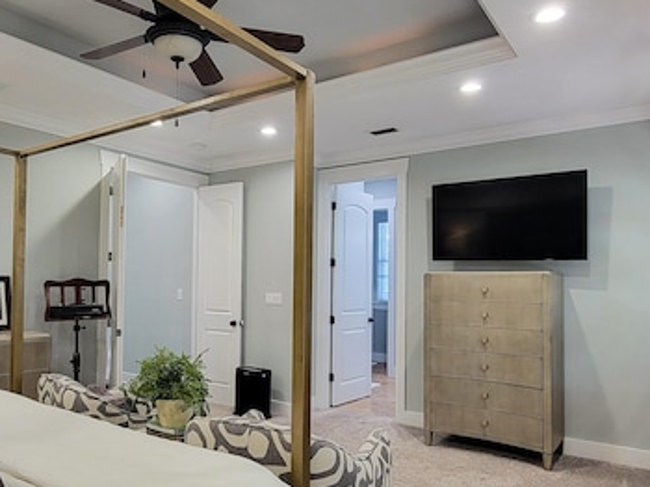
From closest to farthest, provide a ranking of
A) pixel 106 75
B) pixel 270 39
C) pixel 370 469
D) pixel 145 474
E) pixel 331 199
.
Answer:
pixel 145 474
pixel 370 469
pixel 270 39
pixel 106 75
pixel 331 199

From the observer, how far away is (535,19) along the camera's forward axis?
8.99 feet

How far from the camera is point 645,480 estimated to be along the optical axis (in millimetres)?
3558

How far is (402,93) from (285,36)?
1354 millimetres

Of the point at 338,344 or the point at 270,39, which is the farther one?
the point at 338,344

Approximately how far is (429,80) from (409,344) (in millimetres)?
2250

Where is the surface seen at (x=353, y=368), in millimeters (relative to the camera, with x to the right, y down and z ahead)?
(278, 1315, 5586)

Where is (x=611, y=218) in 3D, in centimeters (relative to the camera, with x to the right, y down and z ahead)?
(199, -16, 404)

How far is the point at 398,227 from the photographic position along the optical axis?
4.85m

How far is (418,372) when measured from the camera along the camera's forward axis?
4671mm

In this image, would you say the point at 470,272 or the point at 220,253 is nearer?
the point at 470,272

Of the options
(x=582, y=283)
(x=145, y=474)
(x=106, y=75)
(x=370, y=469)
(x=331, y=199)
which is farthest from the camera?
(x=331, y=199)

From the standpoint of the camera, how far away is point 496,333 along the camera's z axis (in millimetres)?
3907

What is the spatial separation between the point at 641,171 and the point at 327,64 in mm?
2276

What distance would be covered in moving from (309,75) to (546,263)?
10.1 feet

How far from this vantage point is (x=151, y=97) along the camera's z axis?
12.1 ft

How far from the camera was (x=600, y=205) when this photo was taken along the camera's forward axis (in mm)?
4075

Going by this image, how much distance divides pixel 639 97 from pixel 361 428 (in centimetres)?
313

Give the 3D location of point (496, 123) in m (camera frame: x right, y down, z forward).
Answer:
(1.29, -0.90, 4.37)

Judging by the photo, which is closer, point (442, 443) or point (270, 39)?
point (270, 39)

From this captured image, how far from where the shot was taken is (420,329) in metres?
4.66

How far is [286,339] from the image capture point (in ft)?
16.9

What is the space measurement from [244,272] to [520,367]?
2747 millimetres
